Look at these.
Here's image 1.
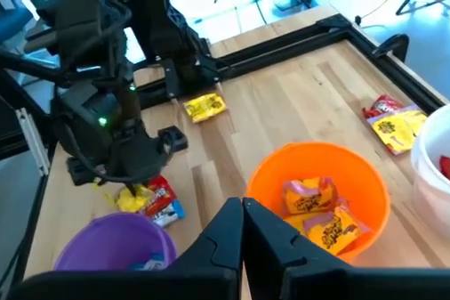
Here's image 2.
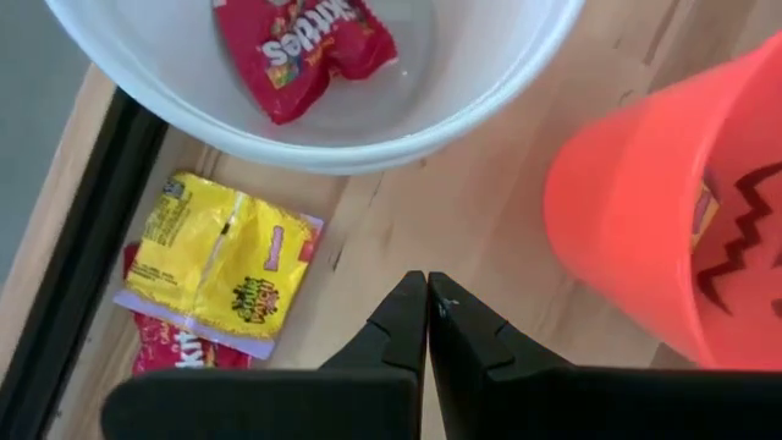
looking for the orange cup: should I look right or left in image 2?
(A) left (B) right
B

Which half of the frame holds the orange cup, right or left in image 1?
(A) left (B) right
B

